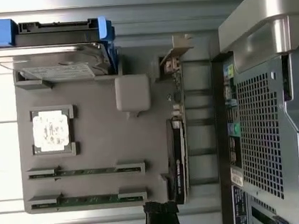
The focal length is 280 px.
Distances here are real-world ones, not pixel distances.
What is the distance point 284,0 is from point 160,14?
195 mm

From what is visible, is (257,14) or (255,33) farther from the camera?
(255,33)

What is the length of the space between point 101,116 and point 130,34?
116mm

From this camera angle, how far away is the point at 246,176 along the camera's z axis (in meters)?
0.31

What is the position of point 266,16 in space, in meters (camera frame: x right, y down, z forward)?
(0.091, -0.074, 0.221)

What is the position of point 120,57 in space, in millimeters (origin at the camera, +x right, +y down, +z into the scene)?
(-35, -64, 331)

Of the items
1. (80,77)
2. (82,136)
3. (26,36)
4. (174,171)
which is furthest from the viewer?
(82,136)

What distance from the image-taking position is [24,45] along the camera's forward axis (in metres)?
0.21

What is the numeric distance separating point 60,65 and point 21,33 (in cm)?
5.4

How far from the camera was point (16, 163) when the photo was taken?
1.181 feet

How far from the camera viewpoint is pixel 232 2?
39.1cm

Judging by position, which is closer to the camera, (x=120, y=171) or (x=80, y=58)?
(x=80, y=58)

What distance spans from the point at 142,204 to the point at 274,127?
19.8 cm

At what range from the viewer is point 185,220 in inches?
14.47

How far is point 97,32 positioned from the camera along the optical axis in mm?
219

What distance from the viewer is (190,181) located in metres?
0.37

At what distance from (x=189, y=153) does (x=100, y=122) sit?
125 millimetres

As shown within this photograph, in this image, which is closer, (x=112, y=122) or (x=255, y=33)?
(x=255, y=33)

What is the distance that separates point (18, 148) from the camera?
0.36 m

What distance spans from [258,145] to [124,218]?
19.7 cm

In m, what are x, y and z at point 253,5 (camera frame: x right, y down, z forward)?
(0.086, -0.089, 0.239)

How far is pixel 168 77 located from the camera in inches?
13.95

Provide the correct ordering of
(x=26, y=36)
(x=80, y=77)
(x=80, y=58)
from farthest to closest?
(x=80, y=77), (x=80, y=58), (x=26, y=36)
